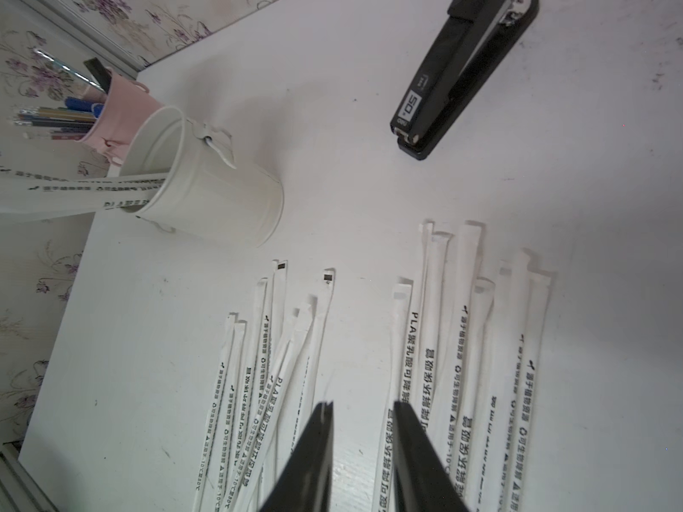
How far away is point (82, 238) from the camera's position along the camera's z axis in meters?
0.631

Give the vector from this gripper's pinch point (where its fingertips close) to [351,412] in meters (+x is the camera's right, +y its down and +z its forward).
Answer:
(0.003, 0.067, 0.136)

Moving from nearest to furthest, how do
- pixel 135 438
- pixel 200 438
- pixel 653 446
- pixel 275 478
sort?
pixel 653 446 → pixel 275 478 → pixel 200 438 → pixel 135 438

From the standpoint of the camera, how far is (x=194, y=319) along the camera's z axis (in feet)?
1.169

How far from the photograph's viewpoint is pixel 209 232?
27.9 cm

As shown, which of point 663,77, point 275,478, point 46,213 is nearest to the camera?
point 663,77

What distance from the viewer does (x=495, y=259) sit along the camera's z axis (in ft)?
0.655

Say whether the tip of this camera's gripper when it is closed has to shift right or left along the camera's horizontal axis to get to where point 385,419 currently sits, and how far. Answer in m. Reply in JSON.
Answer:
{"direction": "right", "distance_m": 0.027}

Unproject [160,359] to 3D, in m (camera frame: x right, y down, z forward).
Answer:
(-0.226, 0.122, 0.374)

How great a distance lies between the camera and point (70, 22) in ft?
1.900

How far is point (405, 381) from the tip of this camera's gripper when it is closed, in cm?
12.8

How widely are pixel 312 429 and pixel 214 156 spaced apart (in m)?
0.230

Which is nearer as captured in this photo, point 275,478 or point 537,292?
point 537,292

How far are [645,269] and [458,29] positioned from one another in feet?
0.622

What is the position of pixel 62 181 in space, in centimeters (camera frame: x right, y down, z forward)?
(-20.9, -5.2, 22.7)

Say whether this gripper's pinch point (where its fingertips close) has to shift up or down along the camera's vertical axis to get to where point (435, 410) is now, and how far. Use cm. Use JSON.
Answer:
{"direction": "down", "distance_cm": 5.0}

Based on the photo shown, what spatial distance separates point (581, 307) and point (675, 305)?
0.139 ft

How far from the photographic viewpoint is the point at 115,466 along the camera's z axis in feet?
1.218

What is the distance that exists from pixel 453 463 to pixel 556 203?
0.176m

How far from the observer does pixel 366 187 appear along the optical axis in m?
0.271

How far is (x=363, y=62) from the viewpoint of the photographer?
1.016 feet

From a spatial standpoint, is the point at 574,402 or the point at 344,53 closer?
the point at 574,402

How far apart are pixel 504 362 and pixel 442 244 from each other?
0.285 feet

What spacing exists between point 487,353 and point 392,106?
0.221m

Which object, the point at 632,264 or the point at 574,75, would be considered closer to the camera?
the point at 632,264

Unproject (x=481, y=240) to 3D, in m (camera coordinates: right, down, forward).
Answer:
(0.104, -0.011, 0.207)

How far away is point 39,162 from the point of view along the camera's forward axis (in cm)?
57.6
